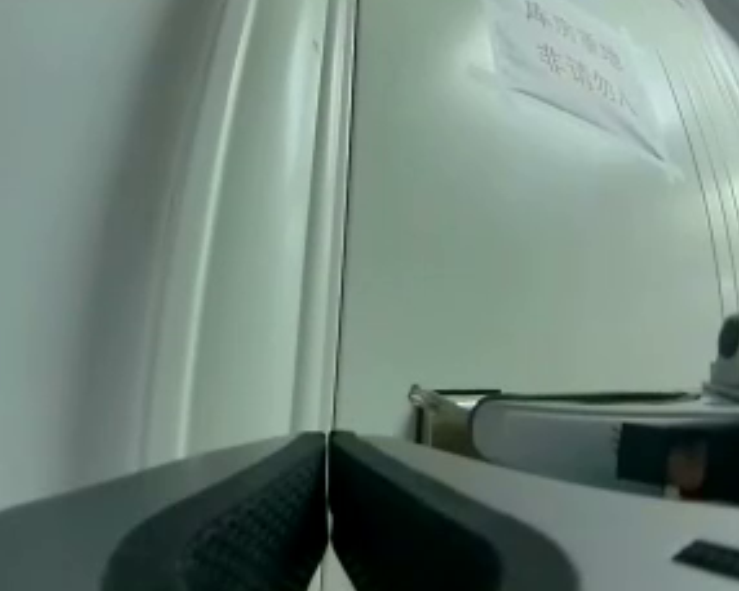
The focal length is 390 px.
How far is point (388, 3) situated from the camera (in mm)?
309

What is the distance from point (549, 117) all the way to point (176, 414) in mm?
417

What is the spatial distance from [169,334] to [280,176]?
0.374 ft

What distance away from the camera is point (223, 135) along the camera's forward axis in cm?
20.3

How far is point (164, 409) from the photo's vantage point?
176 millimetres

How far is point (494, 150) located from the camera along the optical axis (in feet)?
1.071

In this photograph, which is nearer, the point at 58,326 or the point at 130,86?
the point at 58,326

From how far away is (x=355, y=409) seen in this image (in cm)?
24.7

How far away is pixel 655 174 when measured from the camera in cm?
43.7

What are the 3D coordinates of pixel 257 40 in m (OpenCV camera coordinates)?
(-0.073, -0.173, 0.223)

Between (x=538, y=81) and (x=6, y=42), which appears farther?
(x=538, y=81)

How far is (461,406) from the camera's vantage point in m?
0.271

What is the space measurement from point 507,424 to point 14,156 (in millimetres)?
301

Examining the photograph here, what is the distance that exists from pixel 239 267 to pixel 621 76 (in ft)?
1.866

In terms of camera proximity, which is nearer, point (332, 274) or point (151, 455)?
point (151, 455)

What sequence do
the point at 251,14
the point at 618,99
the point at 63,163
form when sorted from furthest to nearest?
the point at 618,99, the point at 251,14, the point at 63,163

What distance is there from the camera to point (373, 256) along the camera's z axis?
0.266 m

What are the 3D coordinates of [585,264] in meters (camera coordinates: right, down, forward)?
(0.205, -0.026, 0.352)

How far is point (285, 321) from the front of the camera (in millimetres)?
223

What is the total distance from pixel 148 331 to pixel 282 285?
81 millimetres

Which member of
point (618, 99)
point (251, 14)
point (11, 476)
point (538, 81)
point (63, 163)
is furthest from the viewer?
point (618, 99)

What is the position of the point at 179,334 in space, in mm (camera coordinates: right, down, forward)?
(-95, 21, 182)

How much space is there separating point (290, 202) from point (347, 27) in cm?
17.9
